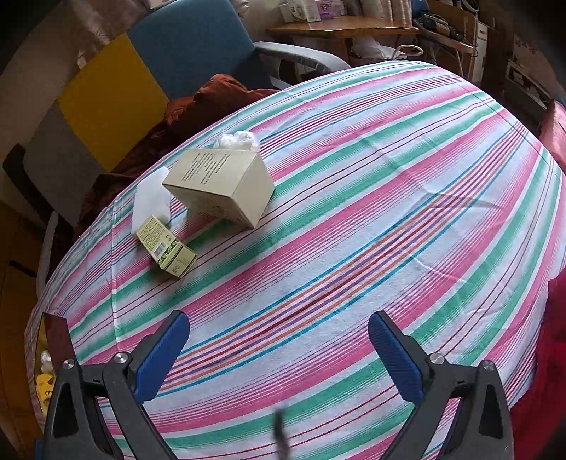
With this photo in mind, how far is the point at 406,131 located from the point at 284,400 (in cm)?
30.7

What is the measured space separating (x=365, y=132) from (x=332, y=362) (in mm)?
244

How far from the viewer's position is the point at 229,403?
13.9cm

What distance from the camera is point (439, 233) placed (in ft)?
0.496

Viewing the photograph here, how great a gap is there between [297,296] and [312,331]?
1.17 inches

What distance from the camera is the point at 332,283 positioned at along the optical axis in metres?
0.163

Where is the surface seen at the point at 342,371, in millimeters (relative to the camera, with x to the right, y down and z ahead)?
(46, 89, 132)

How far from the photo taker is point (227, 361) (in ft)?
0.512

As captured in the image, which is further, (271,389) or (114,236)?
(114,236)

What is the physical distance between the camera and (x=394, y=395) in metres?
0.111

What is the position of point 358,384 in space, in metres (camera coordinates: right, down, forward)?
(0.057, 0.098, 0.124)

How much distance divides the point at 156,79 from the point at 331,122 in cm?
71.2

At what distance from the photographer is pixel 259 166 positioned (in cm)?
18.2

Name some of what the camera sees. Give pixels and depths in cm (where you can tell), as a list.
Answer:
- beige carton (222, 186): 16.7 cm
- flat white box (150, 201): 23.8 cm
- crumpled clear wad (237, 140)
- small green box (166, 245): 18.5 cm

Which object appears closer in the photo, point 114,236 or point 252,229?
point 252,229

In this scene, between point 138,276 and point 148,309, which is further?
point 138,276

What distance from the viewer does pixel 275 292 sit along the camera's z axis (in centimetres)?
17.2

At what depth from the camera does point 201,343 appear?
16.8 centimetres
